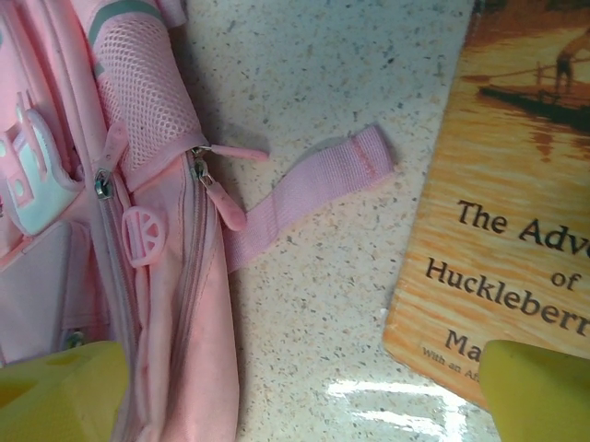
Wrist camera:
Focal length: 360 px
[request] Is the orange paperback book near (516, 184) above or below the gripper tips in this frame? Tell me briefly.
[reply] In the frame, the orange paperback book near (516, 184) is above the gripper tips.
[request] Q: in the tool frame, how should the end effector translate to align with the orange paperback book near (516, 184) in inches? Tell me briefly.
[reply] About 2.8 inches right and 1.2 inches up.
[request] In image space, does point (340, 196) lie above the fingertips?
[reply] Yes.
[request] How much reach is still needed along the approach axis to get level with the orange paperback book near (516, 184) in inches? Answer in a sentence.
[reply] The orange paperback book near (516, 184) is 1.8 inches ahead.
